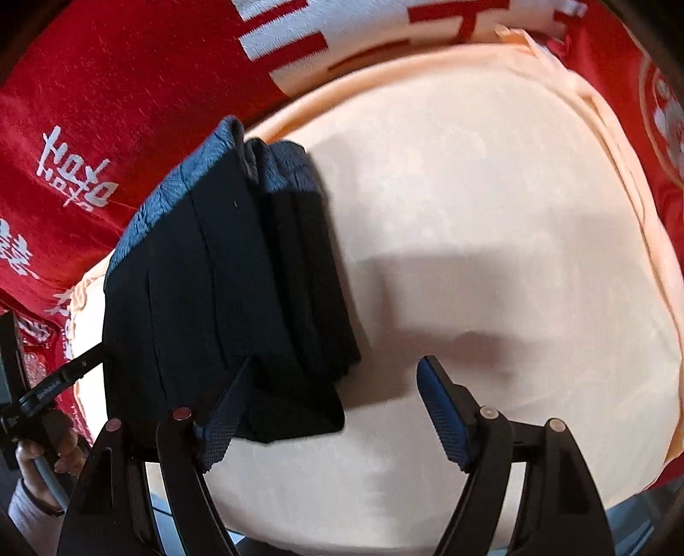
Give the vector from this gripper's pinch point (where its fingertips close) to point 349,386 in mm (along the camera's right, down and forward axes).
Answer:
(8, 26, 37)

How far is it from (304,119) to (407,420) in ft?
0.807

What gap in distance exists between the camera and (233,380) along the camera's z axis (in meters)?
0.090

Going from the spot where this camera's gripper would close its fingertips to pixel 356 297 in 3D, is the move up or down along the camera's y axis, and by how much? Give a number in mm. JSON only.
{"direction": "up", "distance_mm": 33}

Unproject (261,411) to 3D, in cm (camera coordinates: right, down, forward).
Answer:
(-3.7, 6.0, 12.0)

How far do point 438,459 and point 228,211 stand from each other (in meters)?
0.196

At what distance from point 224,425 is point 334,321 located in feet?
0.255

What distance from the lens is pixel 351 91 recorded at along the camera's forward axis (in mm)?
176

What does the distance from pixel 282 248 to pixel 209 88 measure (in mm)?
161

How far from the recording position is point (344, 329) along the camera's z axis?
140 mm

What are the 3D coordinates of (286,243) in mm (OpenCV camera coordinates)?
(-25, -24, 130)

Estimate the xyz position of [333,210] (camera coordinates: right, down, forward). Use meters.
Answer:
(-0.002, -0.058, 0.183)

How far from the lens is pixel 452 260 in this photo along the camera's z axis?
0.149m

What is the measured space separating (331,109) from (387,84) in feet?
0.179

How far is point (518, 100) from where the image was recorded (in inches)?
5.14

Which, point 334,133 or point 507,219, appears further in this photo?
point 334,133

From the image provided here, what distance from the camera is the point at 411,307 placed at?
157 mm

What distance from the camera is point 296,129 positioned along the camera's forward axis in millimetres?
200

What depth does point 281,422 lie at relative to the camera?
120 millimetres

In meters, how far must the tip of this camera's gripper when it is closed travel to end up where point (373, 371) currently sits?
0.042

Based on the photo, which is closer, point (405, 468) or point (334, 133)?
point (405, 468)

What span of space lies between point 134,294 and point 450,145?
0.260 m

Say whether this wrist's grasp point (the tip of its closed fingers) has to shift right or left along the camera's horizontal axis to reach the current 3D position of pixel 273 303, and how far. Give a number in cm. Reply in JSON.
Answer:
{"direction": "left", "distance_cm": 3.0}

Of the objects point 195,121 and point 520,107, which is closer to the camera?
point 520,107

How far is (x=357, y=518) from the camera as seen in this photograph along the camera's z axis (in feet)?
0.505
